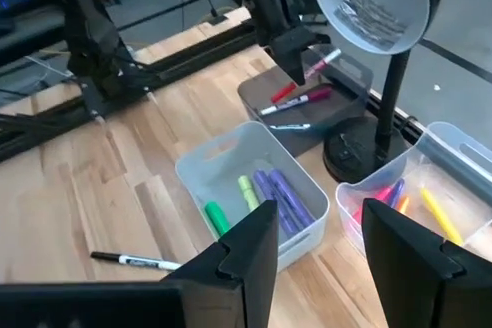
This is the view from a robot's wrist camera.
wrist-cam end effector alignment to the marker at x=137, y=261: left by 223 millimeters, down by 234 millimeters
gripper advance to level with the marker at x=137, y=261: 265 millimeters
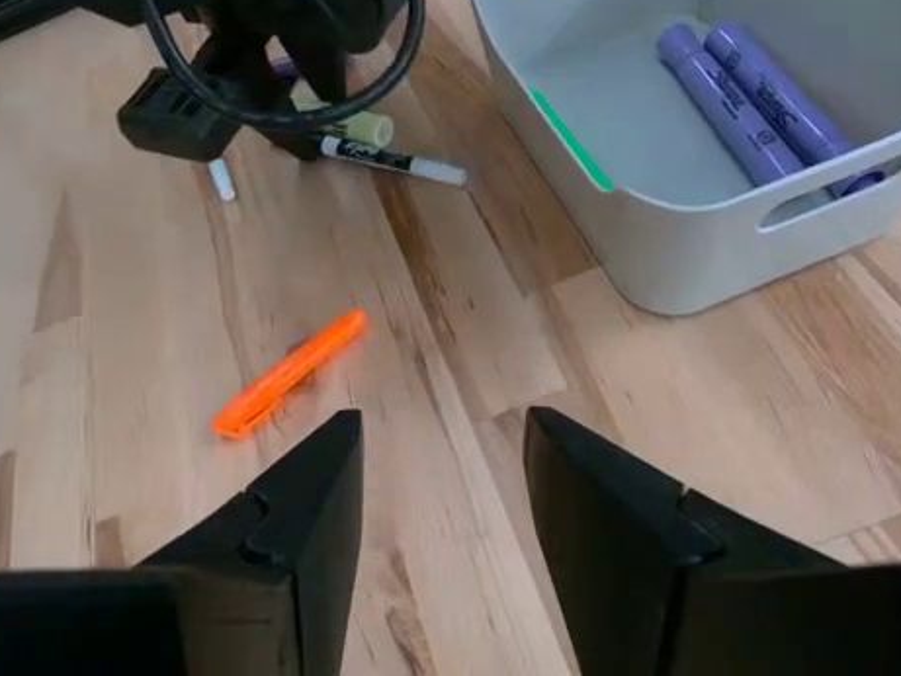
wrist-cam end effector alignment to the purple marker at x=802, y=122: right by 173 millimeters, up by 42 millimeters
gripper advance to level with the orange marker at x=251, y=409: 161 millimeters
